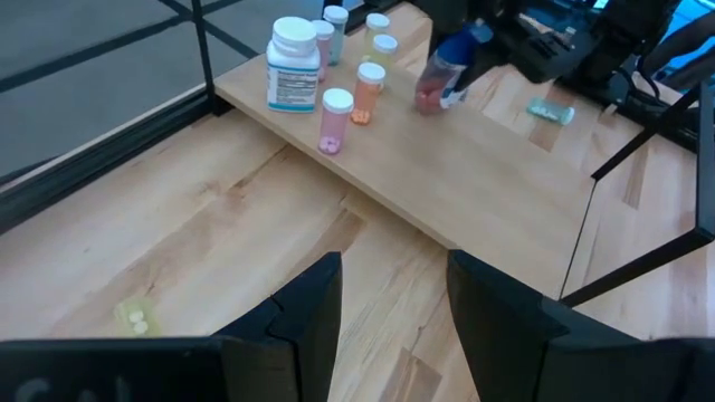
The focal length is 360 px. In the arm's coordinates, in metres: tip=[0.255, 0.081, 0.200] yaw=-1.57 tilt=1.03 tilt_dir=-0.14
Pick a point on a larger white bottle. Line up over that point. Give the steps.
Larger white bottle: at (292, 65)
Where the gripper would land: (312, 398)
Gap right in the picture ≈ -0.053 m
Gap up in the picture ≈ 0.253 m
Picture right, in the arm's axes = (cos(yaw), sin(yaw)) = (cos(-1.57), sin(-1.57)) = (0.001, -1.000)
Picture up, in the arm's axes = (-sin(yaw), cos(yaw)) = (1.000, 0.001)
Move = gap right × picture right + gap up × picture up = -0.053 × (0.001, -1.000) + 0.253 × (1.000, 0.001) = (0.253, 0.053) m
Target = tip + move = (0.255, 0.081) + (0.253, 0.053) = (0.508, 0.134) m
Length of the move = √(0.253² + 0.053²) = 0.258 m
Lined up already (within 0.02 m)? 0.258 ≥ 0.02, so no
